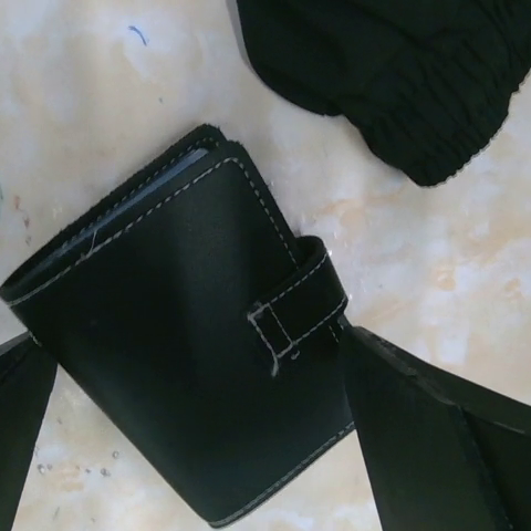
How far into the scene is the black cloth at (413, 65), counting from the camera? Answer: Roughly 126 mm from the viewpoint.
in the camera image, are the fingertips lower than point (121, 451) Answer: No.
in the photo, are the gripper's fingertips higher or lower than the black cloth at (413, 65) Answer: In the photo, the gripper's fingertips appear lower than the black cloth at (413, 65).
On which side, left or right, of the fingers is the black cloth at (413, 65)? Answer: Right for the black cloth at (413, 65).
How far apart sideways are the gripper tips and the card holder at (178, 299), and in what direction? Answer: It's 5 mm left.
